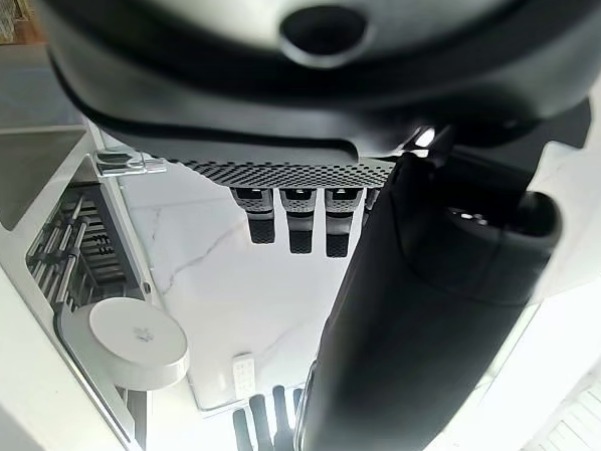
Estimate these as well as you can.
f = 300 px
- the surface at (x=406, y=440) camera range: 0.068 meters
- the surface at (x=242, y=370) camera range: 1.096 meters
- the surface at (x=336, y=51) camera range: 0.045 meters
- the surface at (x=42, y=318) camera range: 0.235 meters
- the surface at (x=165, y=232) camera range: 0.734 meters
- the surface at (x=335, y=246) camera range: 0.194 meters
